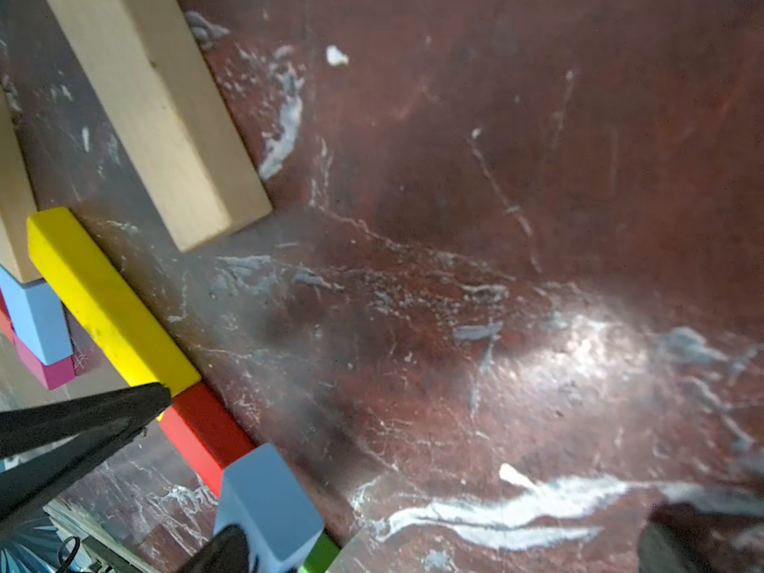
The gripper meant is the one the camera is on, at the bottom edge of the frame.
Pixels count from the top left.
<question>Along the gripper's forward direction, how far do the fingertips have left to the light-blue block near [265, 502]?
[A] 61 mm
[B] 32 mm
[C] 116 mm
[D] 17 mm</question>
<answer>D</answer>
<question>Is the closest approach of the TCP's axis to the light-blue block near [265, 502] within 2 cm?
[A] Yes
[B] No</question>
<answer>B</answer>
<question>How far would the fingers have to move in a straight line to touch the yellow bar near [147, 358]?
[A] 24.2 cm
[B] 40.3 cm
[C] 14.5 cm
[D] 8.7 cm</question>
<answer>C</answer>
